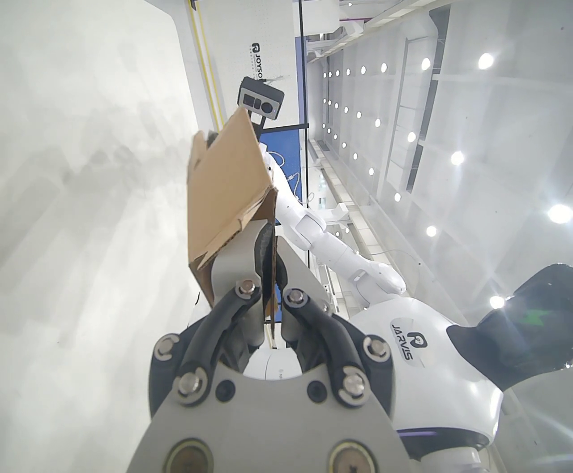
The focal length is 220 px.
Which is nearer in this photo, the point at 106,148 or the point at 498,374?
the point at 106,148

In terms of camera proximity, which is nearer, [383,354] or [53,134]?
[383,354]

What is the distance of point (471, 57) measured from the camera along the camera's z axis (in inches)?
114.89

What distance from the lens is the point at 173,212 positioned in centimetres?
45.1

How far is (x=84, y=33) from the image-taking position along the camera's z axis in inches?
9.06

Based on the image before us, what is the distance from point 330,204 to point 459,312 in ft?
13.079

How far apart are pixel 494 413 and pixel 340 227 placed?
244.77 inches

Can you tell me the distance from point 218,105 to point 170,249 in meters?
2.847

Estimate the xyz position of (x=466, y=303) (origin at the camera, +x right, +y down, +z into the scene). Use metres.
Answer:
(3.329, 1.101, 3.533)

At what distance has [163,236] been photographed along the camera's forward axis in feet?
1.333

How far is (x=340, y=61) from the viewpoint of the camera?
19.925 ft

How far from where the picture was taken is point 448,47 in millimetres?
3217

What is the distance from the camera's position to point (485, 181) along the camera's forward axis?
3.078 m

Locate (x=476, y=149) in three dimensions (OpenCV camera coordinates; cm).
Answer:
(316.7, -141.8, 314.2)

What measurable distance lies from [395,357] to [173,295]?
44.2 cm

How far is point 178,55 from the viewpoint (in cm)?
48.5

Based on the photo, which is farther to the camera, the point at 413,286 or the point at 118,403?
the point at 413,286
